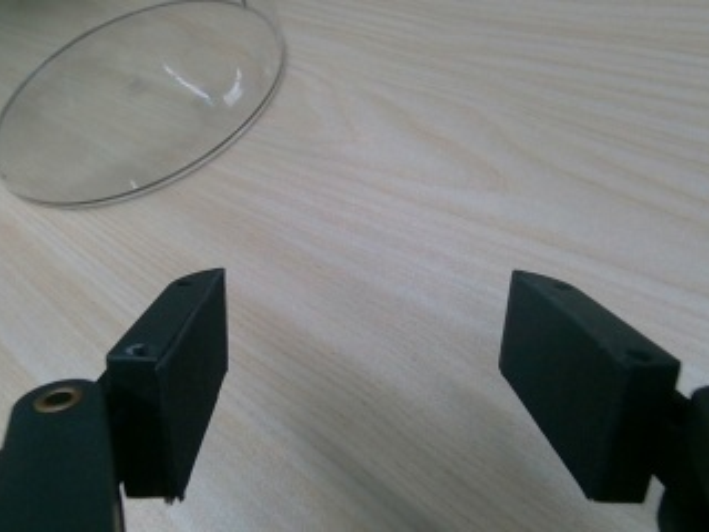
Work out how far the spot at (568,236) is from the camera's viewpoint. Use m. Format: JSON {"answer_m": 0.142}
Does the spot at (218,29) appear closer to the camera than the spot at (213,174) in this picture? Format: JSON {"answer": false}
Calculate the distance from the spot at (311,52) to the spot at (597,482). Use m. Format: JSON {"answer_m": 0.194}
How far into the scene is the spot at (311,52), counting from the camera? Use m. Format: JSON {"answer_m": 0.210}
Estimate how far from the lens the spot at (220,180) is. Use m. Format: JSON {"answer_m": 0.175}
depth of the spot at (568,127)
Use m. Format: JSON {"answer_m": 0.165}
What's the spatial distance between the spot at (218,29) and the spot at (213,174)? Use m. Format: JSON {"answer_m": 0.098}
Estimate the camera's range to the spot at (597,482). Use m. Format: JSON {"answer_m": 0.072}
